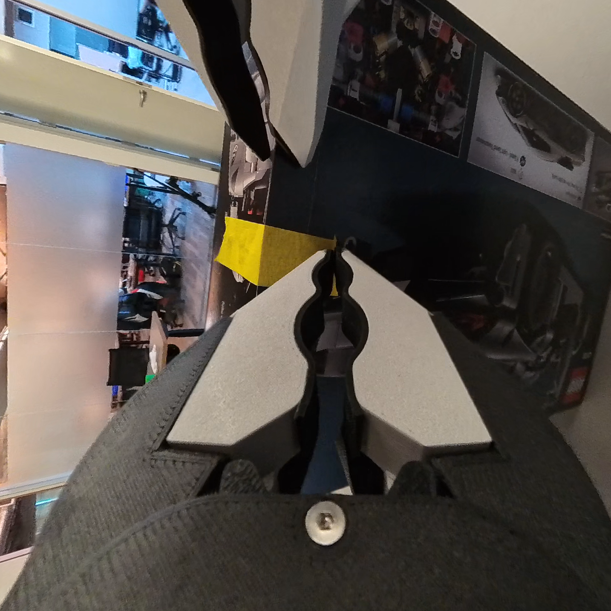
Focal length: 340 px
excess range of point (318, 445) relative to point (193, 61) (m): 0.066
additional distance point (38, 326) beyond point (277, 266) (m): 3.714
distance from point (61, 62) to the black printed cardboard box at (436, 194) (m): 3.458
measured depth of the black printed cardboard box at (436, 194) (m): 0.176
